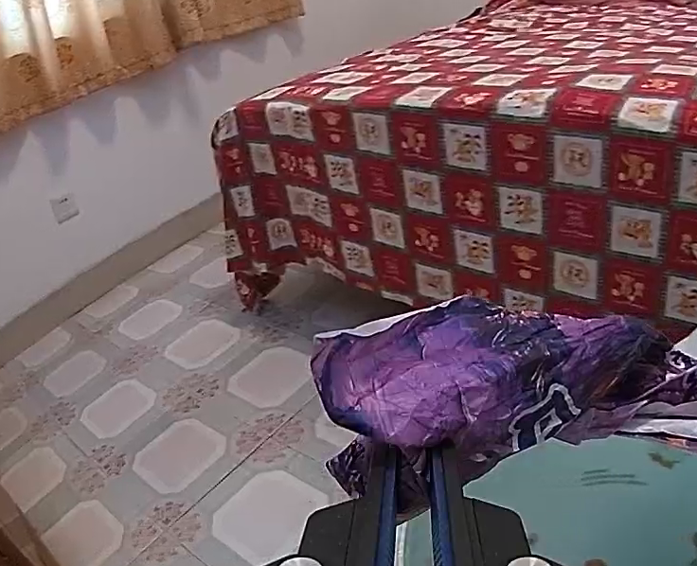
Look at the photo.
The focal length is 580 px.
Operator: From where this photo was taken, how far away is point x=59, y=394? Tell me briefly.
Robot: Estimated at 1.53 m.
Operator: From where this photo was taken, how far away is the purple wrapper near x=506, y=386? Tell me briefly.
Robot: About 0.12 m.
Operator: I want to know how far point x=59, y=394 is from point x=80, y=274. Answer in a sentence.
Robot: I'd say 0.57 m.
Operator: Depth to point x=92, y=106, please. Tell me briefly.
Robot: Roughly 1.85 m.
